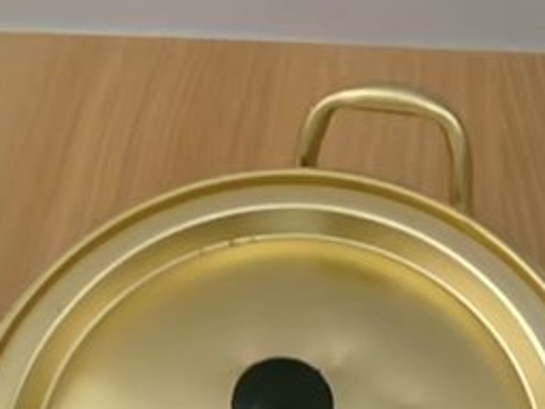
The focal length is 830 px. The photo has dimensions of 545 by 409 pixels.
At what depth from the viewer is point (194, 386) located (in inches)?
8.54

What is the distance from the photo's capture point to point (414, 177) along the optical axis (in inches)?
13.56

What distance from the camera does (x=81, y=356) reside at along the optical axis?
0.226 meters

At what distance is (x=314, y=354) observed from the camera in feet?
0.720

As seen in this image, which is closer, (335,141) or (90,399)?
(90,399)

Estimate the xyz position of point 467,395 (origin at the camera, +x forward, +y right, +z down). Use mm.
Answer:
(212, 51, 50)

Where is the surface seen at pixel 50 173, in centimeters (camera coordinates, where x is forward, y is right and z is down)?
(36.6, -9.7, -1.3)

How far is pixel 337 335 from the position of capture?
223 mm

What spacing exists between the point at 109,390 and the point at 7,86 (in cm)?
22.4

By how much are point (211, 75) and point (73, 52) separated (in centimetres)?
7.1

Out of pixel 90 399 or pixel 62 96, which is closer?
pixel 90 399

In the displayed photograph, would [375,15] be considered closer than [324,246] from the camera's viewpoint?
No

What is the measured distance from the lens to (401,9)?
0.371m

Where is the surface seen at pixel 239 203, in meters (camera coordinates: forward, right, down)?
(0.249, -0.010, 0.000)

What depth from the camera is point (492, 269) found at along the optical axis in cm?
23.5

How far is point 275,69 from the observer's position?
0.388 meters

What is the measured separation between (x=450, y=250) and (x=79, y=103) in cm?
21.2

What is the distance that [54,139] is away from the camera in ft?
1.236

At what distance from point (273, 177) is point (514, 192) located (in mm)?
127

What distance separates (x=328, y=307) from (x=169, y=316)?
0.146 feet

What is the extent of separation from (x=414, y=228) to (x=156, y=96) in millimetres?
179

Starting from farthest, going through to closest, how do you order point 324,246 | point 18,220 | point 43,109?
1. point 43,109
2. point 18,220
3. point 324,246

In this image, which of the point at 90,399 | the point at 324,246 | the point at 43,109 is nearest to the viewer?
the point at 90,399
